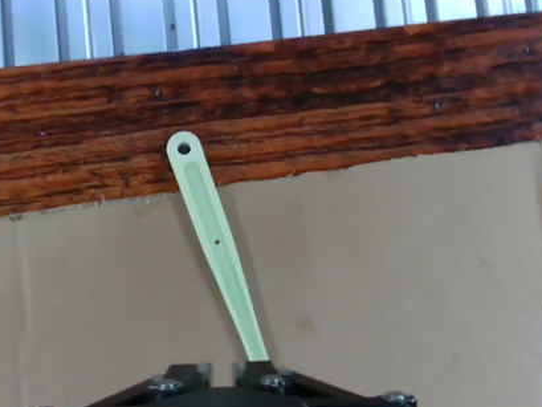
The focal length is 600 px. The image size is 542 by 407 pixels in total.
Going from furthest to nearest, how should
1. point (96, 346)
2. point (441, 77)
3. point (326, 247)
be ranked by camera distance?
1. point (441, 77)
2. point (326, 247)
3. point (96, 346)

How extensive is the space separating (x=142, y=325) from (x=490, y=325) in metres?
0.248

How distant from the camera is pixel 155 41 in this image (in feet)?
1.448

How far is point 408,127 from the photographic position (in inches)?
17.95

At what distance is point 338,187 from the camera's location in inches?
17.41

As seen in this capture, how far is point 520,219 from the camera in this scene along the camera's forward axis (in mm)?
455

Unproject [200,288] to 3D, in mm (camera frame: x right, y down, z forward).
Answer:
(-50, 60, 421)

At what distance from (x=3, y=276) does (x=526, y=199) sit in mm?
382

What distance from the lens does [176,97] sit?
437mm

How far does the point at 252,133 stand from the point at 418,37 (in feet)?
0.480

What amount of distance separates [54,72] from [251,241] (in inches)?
7.41

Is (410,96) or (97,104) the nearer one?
(97,104)

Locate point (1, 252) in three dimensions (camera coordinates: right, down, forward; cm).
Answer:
(-18.8, 3.4, 40.7)

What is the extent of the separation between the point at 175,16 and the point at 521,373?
0.359 meters

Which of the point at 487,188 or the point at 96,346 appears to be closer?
the point at 96,346

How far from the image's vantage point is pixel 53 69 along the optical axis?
0.427 metres

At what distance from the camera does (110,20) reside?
43.9 cm

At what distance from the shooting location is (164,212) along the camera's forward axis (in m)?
0.423

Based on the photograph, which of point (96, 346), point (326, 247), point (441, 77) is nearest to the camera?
point (96, 346)

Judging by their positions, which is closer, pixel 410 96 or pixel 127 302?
pixel 127 302

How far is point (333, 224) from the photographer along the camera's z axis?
0.438 m

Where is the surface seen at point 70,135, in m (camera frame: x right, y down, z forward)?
(-0.144, -0.049, 0.424)

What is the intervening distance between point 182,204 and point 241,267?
0.062m
